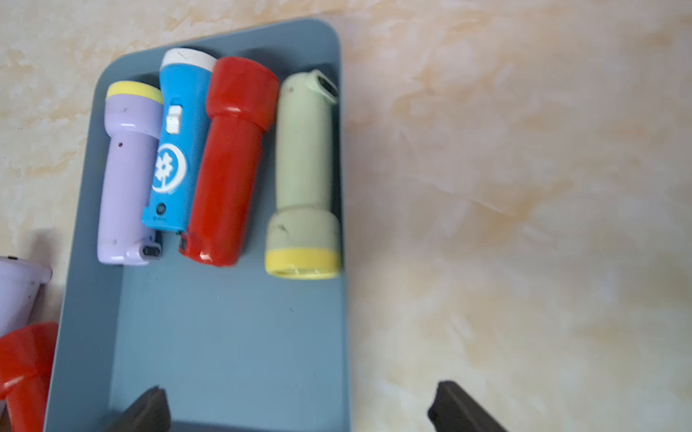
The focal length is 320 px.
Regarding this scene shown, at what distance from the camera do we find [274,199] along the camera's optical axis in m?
0.22

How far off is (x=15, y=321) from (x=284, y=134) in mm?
245

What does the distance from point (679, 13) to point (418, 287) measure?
21.4 cm

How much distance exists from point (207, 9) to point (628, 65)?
1.004 feet

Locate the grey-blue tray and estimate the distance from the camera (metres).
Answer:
(231, 342), 0.205 metres

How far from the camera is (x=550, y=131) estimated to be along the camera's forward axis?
214mm

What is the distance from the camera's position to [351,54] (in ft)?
0.80

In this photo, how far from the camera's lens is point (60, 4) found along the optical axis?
30.5 centimetres

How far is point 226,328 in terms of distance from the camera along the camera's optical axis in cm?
20.7

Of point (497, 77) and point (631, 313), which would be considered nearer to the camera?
point (631, 313)

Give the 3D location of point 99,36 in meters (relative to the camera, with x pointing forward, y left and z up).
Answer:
(0.286, 0.241, 0.163)

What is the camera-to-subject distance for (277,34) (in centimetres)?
20.8

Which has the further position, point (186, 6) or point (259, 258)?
point (186, 6)

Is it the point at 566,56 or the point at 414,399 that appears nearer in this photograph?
the point at 414,399

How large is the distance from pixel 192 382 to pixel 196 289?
2.29 inches

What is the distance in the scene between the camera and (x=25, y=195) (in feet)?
0.85

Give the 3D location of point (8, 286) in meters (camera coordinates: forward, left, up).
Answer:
(0.205, 0.251, -0.049)

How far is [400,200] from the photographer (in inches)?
8.46
